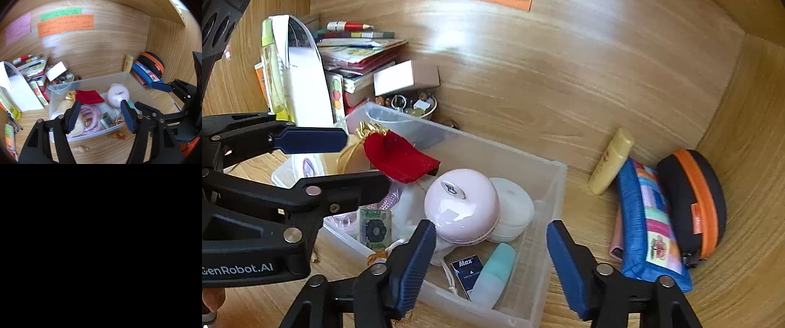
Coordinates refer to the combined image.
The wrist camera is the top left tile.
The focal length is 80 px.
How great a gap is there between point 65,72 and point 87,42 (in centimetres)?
13.9

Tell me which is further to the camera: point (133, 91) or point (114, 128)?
point (133, 91)

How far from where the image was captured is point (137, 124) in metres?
0.065

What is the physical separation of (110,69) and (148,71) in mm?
188

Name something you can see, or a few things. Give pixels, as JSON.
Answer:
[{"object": "shell", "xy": [81, 149]}]

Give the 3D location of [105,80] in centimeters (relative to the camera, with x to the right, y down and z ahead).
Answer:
(1.4, -0.2, 25.8)

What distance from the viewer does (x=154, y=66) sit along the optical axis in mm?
292

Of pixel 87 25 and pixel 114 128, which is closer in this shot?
pixel 114 128

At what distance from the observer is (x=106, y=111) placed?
169 mm

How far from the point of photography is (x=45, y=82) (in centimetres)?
21.7

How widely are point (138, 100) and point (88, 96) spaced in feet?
0.523

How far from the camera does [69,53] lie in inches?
10.50

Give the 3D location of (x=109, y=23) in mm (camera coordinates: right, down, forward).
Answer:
(32, -231, 242)

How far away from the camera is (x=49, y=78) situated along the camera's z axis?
0.704ft

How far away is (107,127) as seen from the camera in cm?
14.4

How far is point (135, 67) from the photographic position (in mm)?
350

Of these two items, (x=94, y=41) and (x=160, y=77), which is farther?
(x=160, y=77)

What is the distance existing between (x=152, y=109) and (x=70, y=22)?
0.324m
